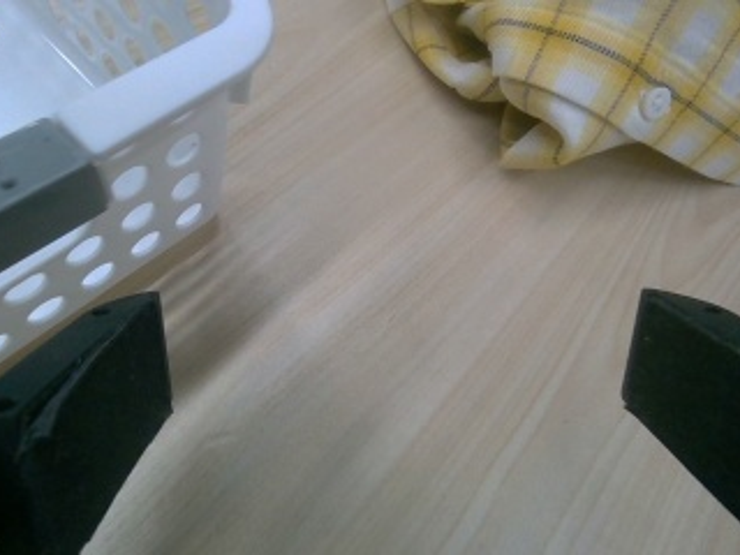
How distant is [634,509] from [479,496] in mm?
49

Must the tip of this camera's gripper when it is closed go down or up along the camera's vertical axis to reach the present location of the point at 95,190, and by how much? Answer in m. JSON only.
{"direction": "up", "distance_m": 0.021}

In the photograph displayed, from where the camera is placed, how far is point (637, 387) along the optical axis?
9.3cm

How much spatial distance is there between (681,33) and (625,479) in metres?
0.135

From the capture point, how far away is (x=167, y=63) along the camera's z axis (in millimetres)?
82

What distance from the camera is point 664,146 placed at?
18.0cm

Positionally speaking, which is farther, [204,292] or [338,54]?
[338,54]

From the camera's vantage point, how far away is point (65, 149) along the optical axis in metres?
0.071

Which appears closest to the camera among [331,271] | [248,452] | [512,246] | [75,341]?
[75,341]

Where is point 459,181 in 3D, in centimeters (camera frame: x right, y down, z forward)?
(3.2, -3.5, 18.6)

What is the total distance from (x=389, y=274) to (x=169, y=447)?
81 mm

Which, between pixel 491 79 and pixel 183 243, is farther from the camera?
pixel 491 79

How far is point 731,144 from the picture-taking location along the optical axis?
0.193 meters

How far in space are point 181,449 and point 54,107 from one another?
0.379 feet

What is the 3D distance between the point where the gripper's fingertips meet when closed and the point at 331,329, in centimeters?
3.9

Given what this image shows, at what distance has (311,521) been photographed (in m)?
0.126

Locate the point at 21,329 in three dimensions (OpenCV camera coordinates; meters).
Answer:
(-0.082, 0.012, 0.113)

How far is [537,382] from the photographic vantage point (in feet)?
0.521

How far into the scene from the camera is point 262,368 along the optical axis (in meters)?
0.139

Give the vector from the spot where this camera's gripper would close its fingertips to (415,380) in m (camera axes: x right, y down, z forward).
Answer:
(0.009, 0.023, 0.035)

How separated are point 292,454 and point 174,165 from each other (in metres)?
0.078

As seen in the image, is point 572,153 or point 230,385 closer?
point 230,385

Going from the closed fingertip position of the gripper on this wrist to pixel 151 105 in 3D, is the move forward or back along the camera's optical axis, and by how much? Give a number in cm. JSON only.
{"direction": "back", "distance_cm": 3.6}

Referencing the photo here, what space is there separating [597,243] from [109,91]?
6.68 inches

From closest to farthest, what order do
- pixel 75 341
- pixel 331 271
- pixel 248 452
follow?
1. pixel 75 341
2. pixel 248 452
3. pixel 331 271

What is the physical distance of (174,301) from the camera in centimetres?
14.0

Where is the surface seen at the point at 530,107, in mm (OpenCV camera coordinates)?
(51, -55, 163)
